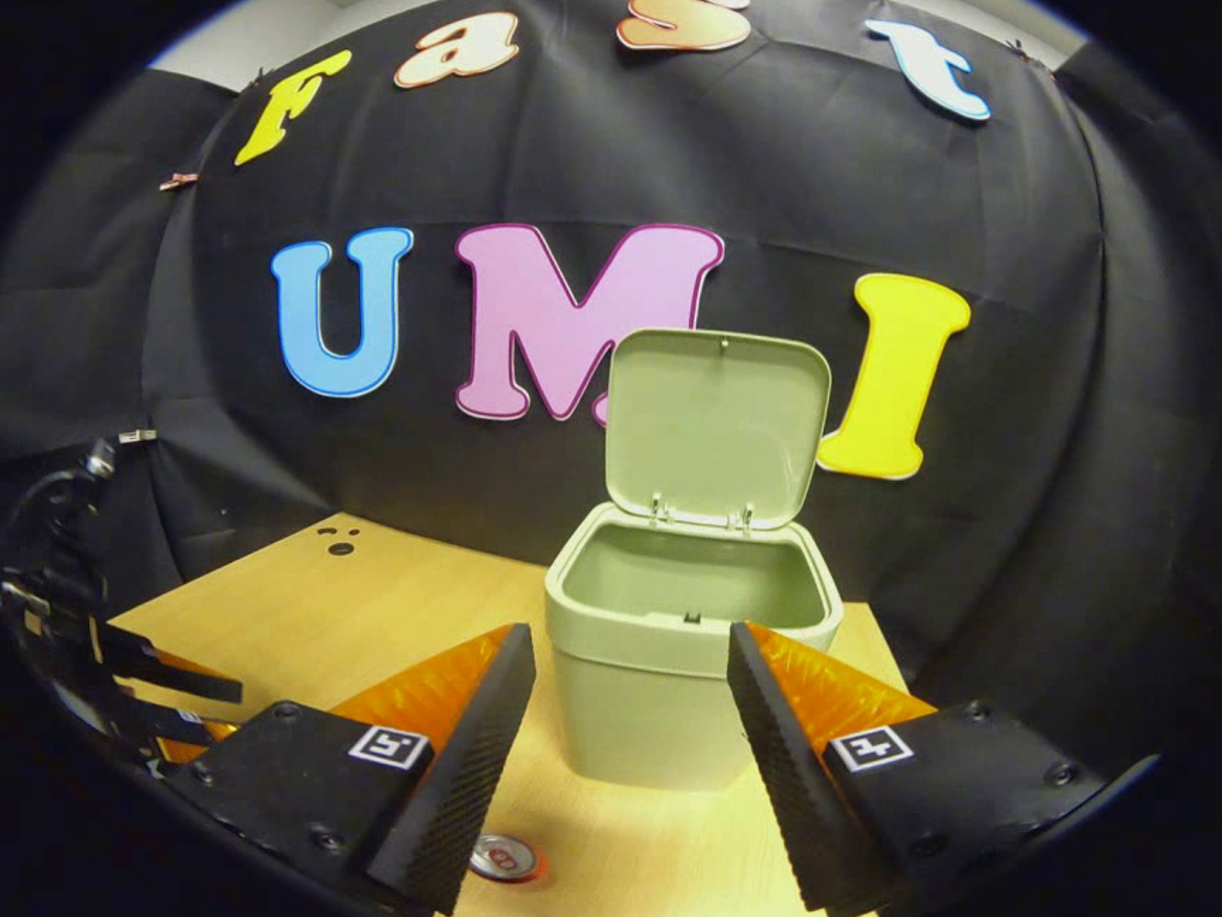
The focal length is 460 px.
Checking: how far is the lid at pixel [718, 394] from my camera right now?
39 cm

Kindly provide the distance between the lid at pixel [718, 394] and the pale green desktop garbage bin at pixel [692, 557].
19 cm

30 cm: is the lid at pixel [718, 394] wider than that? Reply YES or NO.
NO

